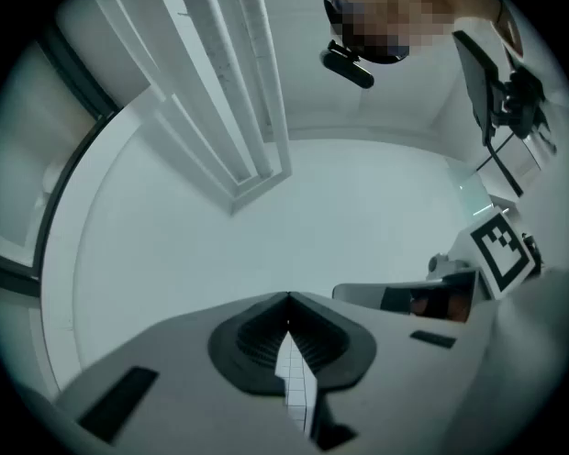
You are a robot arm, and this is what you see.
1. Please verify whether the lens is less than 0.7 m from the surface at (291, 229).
No.
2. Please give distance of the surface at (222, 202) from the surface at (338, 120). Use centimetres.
Roughly 181.6 cm.
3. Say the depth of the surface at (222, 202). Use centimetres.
Roughly 102.7 cm.
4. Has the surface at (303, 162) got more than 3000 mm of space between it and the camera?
No.
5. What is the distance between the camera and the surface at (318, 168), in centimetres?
Roughly 116.7 cm.
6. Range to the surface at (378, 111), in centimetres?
Roughly 134.7 cm.
